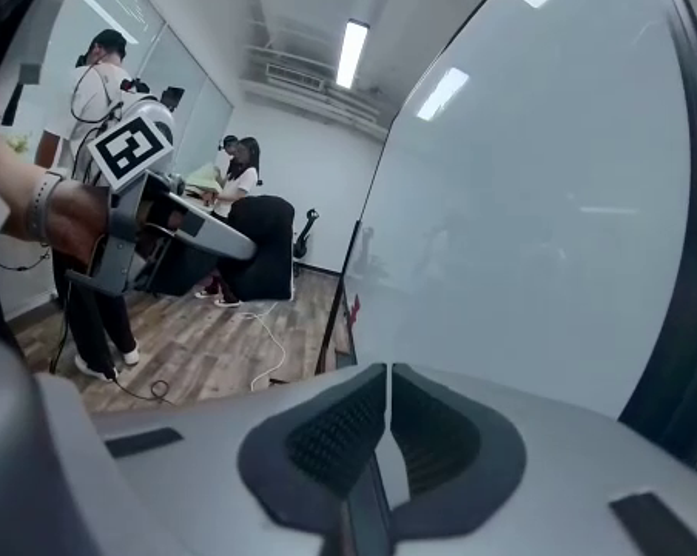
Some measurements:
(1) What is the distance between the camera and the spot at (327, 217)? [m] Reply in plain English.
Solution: The spot at (327, 217) sits about 4.01 metres away.
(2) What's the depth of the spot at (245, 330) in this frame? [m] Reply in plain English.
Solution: Approximately 2.06 metres.
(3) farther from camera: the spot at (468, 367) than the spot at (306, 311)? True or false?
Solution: false
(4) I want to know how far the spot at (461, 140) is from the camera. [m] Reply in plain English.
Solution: Maybe 0.27 metres.
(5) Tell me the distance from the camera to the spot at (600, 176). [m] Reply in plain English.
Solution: 0.08 metres, roughly.
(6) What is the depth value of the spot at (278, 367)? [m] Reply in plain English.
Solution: I'd estimate 1.72 metres.
